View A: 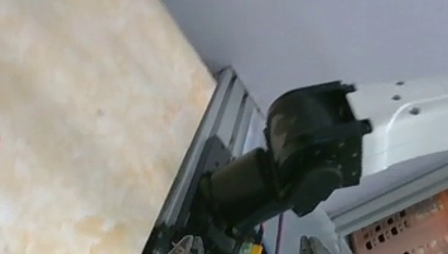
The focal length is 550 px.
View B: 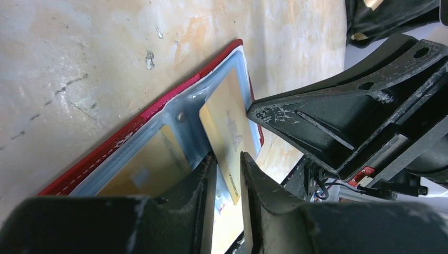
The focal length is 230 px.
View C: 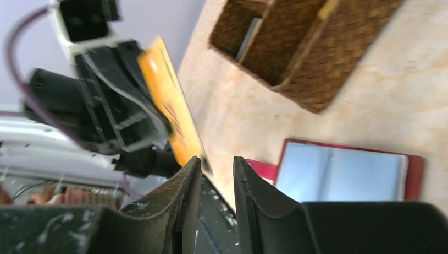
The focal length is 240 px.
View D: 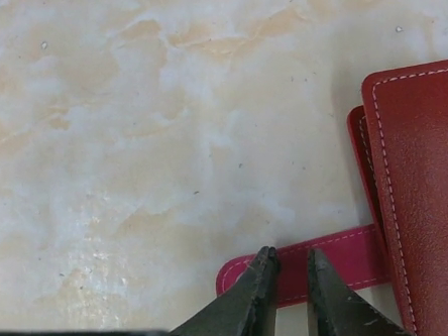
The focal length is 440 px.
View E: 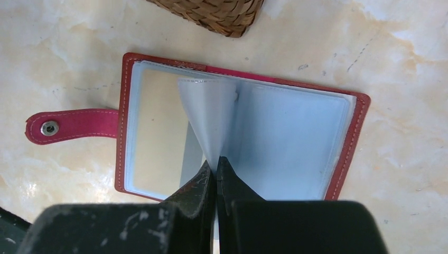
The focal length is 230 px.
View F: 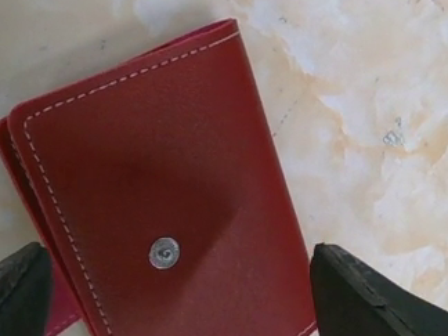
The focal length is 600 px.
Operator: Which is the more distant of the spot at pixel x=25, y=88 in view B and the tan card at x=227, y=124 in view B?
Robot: The tan card at x=227, y=124 in view B.
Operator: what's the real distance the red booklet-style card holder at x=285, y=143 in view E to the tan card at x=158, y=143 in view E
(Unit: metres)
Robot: Roughly 0.090 m.
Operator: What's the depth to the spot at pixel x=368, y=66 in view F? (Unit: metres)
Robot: Roughly 0.222 m.
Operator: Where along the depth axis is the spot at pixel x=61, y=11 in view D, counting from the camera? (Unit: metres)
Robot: Roughly 0.172 m.
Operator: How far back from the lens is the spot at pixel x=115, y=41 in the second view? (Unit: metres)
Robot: Roughly 0.097 m.
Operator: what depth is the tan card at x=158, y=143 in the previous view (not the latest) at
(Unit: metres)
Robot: Roughly 0.167 m.
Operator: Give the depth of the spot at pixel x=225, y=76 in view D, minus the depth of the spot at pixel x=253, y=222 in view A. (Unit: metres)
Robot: -0.311 m.
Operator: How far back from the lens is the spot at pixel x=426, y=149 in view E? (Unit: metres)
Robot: Roughly 0.139 m.
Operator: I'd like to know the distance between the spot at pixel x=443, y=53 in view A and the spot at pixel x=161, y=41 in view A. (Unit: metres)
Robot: Roughly 0.389 m.
